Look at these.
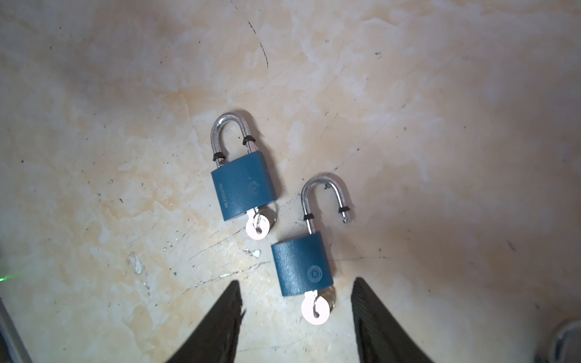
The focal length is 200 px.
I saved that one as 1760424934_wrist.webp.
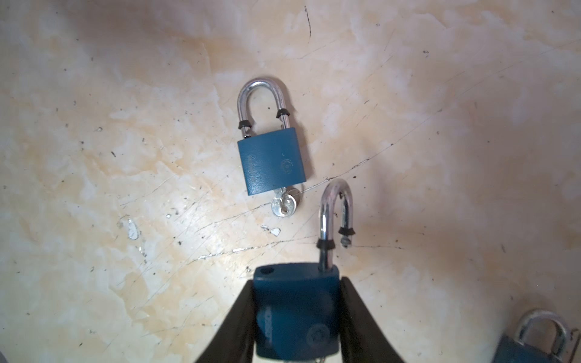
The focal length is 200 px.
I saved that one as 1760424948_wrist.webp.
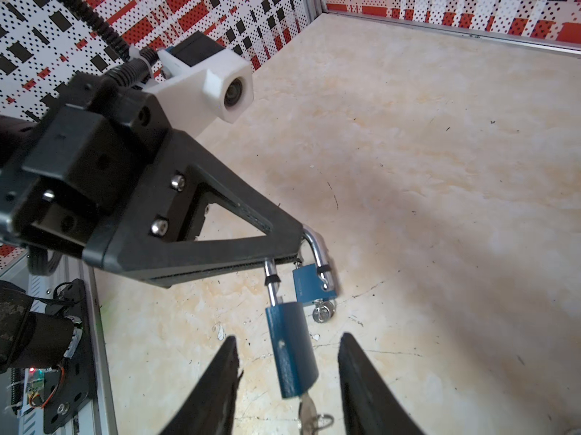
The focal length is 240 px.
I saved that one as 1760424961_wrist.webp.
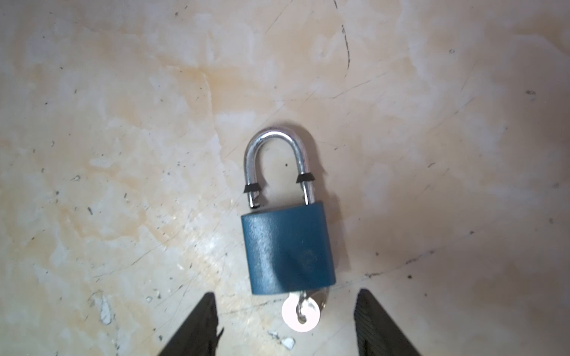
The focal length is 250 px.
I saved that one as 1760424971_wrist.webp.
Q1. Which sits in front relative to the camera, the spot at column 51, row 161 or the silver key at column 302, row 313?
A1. the silver key at column 302, row 313

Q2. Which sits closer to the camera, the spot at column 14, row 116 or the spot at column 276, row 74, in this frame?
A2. the spot at column 276, row 74

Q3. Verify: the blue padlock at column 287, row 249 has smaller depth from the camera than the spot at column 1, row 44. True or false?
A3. true

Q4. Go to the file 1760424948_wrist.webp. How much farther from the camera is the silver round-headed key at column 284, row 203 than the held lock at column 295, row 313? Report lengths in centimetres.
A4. 6.8 cm

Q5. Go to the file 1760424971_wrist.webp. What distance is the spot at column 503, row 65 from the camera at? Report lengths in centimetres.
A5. 12.5 cm

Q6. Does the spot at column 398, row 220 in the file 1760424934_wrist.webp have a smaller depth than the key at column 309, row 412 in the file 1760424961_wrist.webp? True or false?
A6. false

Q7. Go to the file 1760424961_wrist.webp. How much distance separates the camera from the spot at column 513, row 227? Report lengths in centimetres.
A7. 24.8 cm

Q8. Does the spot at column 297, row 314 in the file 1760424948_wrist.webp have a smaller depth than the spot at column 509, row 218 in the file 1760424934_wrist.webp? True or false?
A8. true

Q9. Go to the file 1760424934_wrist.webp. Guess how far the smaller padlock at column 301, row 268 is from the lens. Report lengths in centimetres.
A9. 13.9 cm

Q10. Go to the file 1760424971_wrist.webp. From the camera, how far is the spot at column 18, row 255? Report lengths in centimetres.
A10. 17.8 cm

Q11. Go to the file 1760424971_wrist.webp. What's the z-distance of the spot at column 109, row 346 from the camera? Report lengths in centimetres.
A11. 16.4 cm

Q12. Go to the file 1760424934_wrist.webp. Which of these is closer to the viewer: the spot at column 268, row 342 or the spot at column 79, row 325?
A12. the spot at column 268, row 342

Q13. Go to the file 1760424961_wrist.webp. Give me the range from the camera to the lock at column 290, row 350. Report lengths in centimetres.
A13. 10.2 cm

